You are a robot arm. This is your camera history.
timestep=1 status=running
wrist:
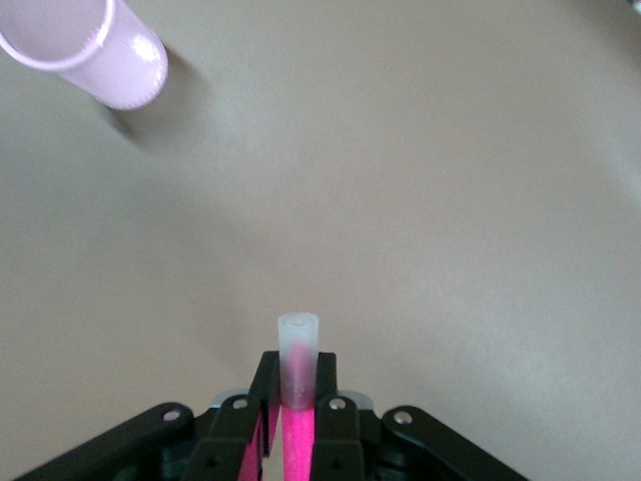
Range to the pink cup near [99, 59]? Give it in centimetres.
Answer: 27.6 centimetres
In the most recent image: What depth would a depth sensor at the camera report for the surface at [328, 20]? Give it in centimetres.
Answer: 35.4 centimetres
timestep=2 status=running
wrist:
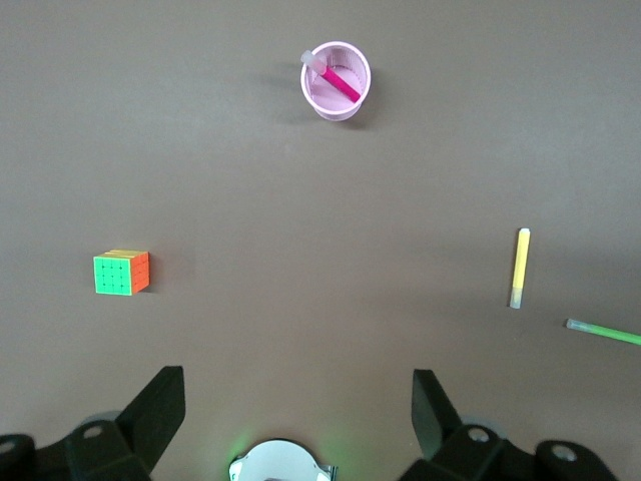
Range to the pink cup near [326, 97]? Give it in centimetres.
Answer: 59.1 centimetres
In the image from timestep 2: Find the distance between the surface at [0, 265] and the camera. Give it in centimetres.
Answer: 67.4 centimetres
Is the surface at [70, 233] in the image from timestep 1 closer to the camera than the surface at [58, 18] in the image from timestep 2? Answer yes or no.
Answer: yes
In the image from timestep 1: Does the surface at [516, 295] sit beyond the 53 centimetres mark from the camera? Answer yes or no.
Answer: no
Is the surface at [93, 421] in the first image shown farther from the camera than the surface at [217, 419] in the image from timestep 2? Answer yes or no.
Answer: no
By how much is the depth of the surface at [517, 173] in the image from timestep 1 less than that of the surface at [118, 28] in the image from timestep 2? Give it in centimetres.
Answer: 23.6 centimetres
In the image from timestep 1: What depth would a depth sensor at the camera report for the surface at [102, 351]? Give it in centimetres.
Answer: 37.1 centimetres
